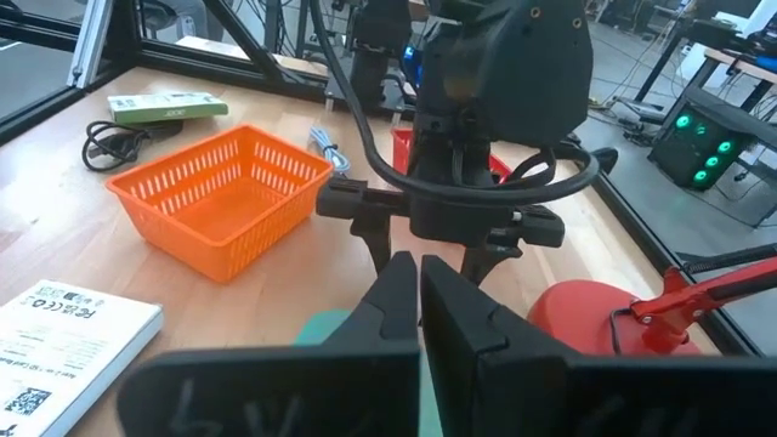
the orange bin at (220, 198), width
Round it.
15 cm
